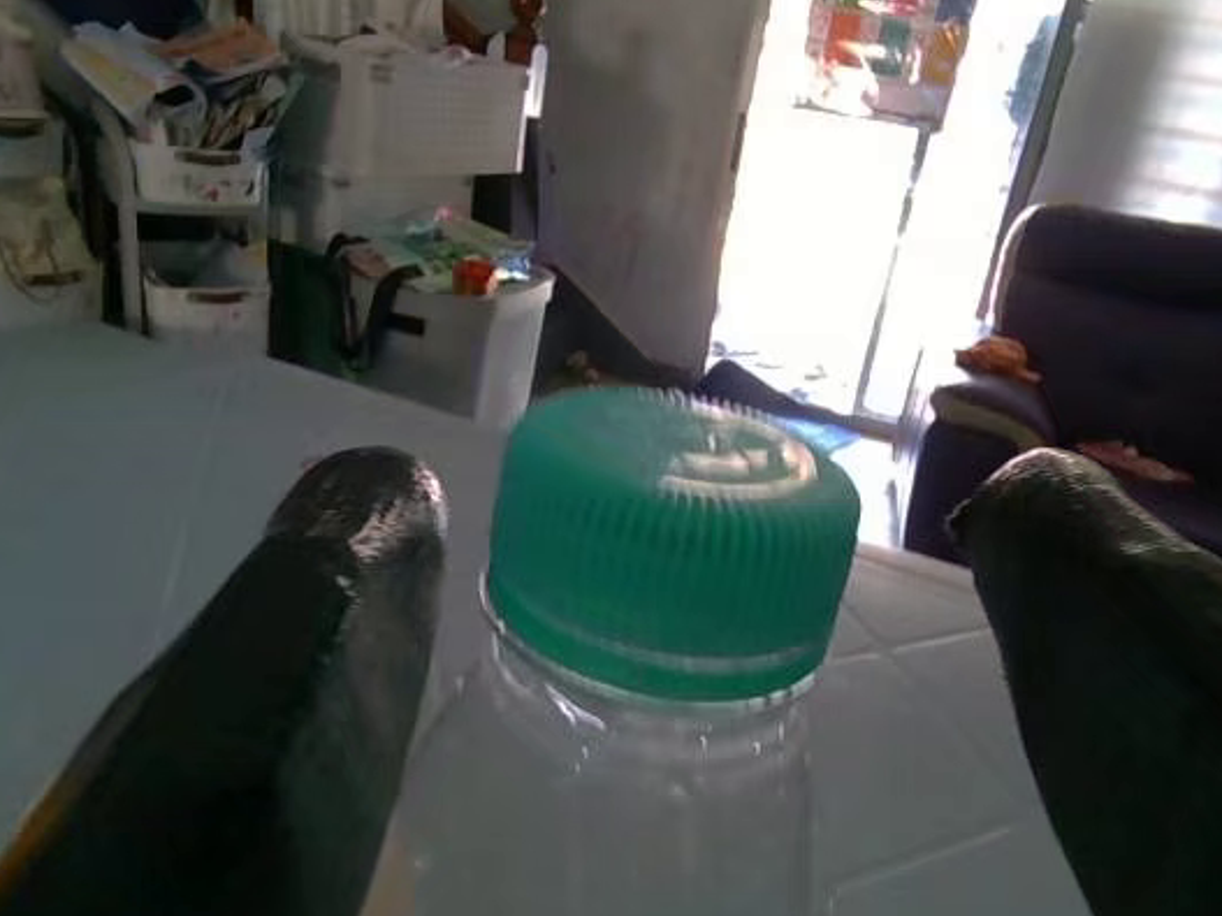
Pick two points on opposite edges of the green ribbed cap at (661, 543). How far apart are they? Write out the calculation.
True size ≈ 3.5 cm
Edge pixels: (497, 496), (840, 596)
Size in the image = √((840 - 497)² + (596 - 496)²) = 357 px
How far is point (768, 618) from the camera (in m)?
0.09
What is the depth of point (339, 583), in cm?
7.0
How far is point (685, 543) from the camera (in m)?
0.08
